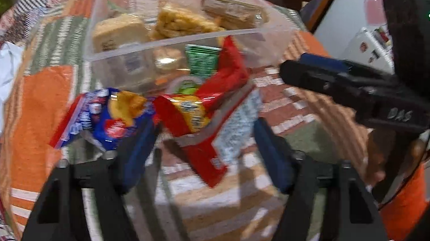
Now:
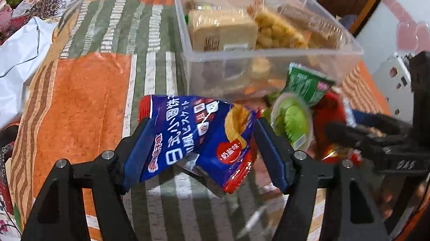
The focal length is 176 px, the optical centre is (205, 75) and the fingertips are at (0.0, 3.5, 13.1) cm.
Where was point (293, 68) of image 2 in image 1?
[191, 49]
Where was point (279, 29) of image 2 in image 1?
[183, 21]
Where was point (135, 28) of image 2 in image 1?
[77, 42]
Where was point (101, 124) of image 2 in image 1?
[53, 123]
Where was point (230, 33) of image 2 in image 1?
[121, 35]
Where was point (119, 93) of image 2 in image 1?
[65, 97]
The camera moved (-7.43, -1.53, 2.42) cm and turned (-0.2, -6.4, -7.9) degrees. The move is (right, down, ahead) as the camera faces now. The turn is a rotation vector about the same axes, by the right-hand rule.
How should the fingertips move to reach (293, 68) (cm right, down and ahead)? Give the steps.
In image 1: (191, 49)
Lens distortion: too large to triangulate
Estimated depth ≈ 14.1 cm
Right of the camera ≈ 7.8 cm
Down from the camera ≈ -0.6 cm
From the fingertips = (right, down, depth) − fingertips = (7.8, -0.6, 14.1) − (0.0, 3.5, 13.1) = (7.8, -4.1, 1.0) cm
Between the fingers? no
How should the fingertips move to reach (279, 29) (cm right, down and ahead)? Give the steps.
In image 1: (183, 21)
Lens distortion: too large to triangulate
Estimated depth ≈ 17.3 cm
Right of the camera ≈ 8.0 cm
Down from the camera ≈ -4.9 cm
From the fingertips = (right, down, depth) − fingertips = (8.0, -4.9, 17.3) − (0.0, 3.5, 13.1) = (8.0, -8.4, 4.2) cm
Between the fingers? no
